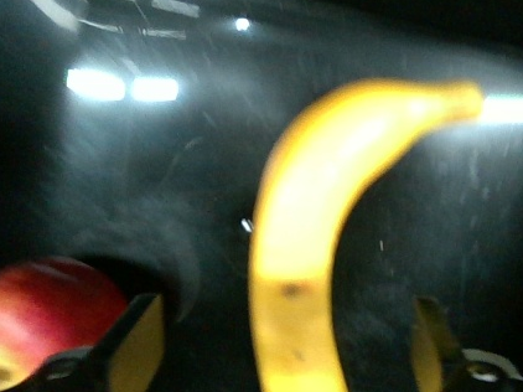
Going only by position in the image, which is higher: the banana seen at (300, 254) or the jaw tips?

the banana seen at (300, 254)

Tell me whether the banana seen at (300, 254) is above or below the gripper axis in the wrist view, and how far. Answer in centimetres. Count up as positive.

2.4

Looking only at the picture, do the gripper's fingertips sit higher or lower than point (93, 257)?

lower

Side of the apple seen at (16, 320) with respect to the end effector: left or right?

left

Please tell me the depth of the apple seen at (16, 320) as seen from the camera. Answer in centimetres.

16.7

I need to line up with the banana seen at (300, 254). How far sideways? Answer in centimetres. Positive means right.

0.5

